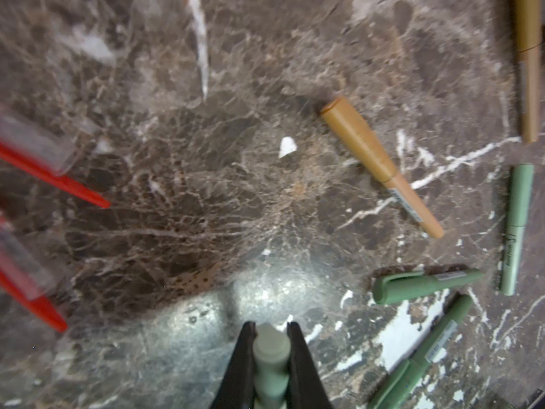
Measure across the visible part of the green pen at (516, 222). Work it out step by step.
True span ≈ 13.5 cm
Endpoints: (507, 295), (524, 164)
Span in pixels = √((524 - 507)² + (295 - 164)²) = 132 px
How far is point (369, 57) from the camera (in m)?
0.13
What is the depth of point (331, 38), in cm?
11.6
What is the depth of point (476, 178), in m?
0.20
